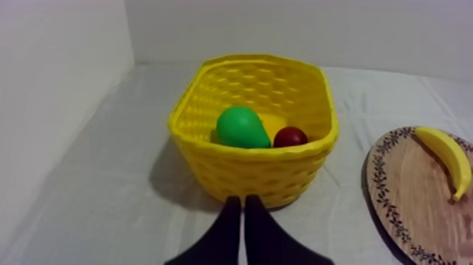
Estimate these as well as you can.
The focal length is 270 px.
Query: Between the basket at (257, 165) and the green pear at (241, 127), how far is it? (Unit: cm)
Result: 9.6
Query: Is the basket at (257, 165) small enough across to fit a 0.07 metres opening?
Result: No
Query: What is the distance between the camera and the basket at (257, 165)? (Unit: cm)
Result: 24.6
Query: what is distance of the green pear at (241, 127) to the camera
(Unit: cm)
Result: 33.3
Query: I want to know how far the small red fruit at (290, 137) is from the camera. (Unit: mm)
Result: 334
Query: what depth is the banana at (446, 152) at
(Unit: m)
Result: 0.327
